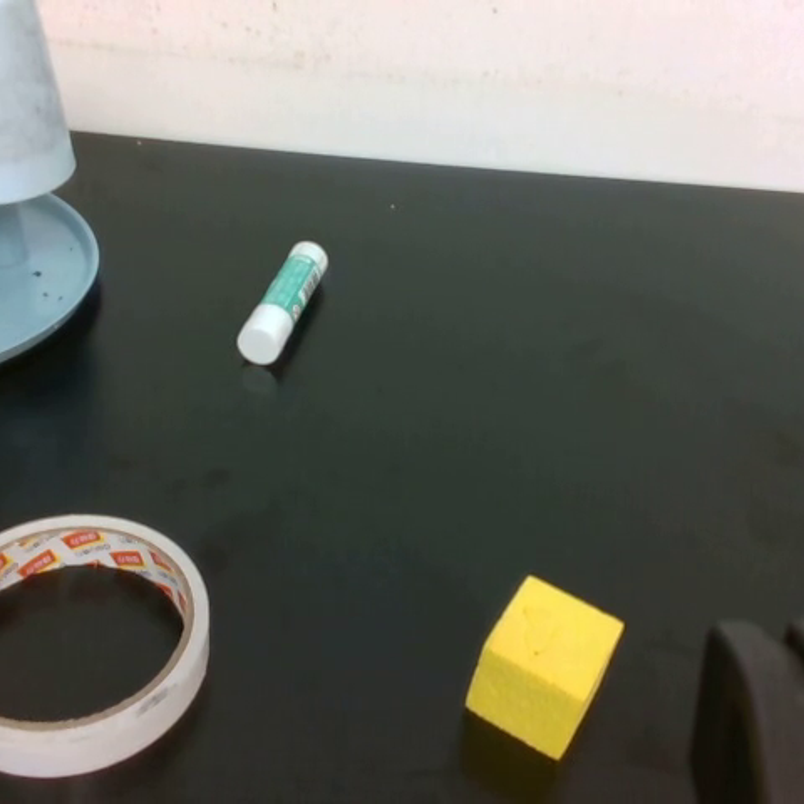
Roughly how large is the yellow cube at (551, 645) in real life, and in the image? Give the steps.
Actual size ≈ 5.1 cm
Endpoints: (507, 734), (576, 596)
Size in pixels = √((576 - 507)² + (734 - 596)²) = 154 px
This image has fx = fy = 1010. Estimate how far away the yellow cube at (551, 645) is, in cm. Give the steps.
Distance from the camera = focal length × actual size / size in pixels = 1010 × 5.1 / 154 = 33.4 cm
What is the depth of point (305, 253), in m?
0.52
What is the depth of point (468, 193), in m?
0.62
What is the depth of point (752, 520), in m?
0.43
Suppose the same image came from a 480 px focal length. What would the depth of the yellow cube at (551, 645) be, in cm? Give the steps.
Distance from the camera = focal length × actual size / size in pixels = 480 × 5.1 / 154 = 15.9 cm
